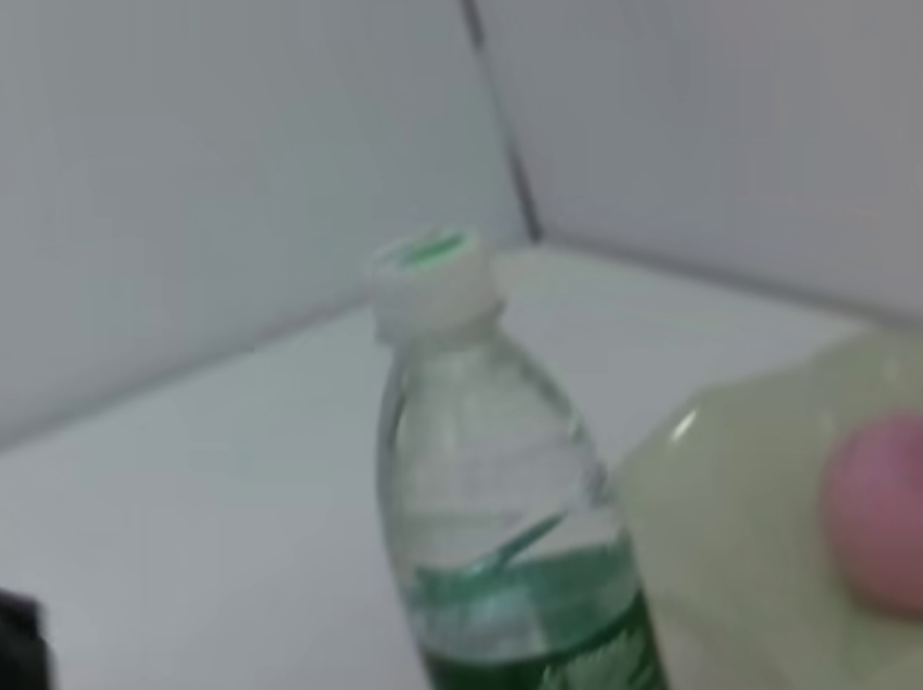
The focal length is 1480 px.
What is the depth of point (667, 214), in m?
0.830
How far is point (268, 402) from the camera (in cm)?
82.3
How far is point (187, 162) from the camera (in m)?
0.908
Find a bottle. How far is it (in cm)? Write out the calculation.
Pixel: (510, 546)
Edge pixels: (386, 533), (609, 474)
Size in the image = sqrt((609 - 386)**2 + (533 - 474)**2) = 231 px
Actual size ~ 5.6 cm
Depth = focal length * actual size / size in the image = 1480 * 5.6 / 231 = 35.9 cm
